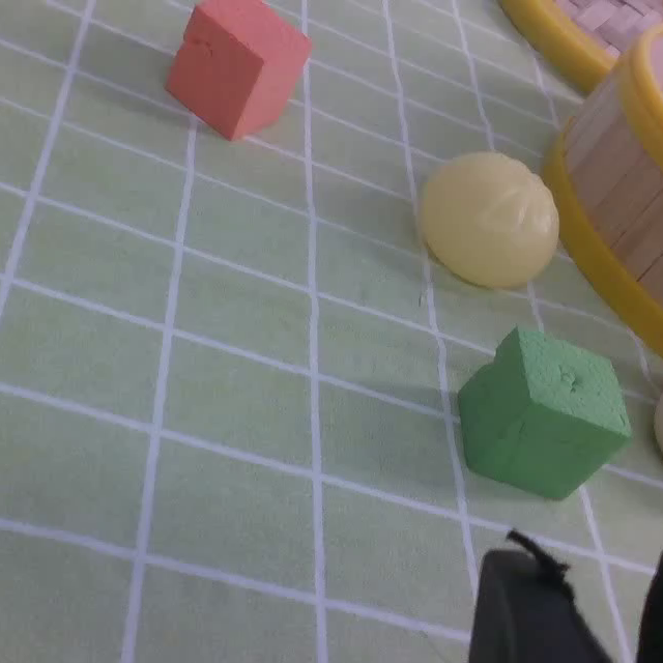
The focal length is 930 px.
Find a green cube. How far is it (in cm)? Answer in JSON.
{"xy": [544, 421], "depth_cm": 27.1}
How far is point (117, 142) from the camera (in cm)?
32.6
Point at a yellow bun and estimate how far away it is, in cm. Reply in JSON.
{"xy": [489, 219], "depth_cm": 33.8}
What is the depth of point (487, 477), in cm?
28.8
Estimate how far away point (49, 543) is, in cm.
21.4
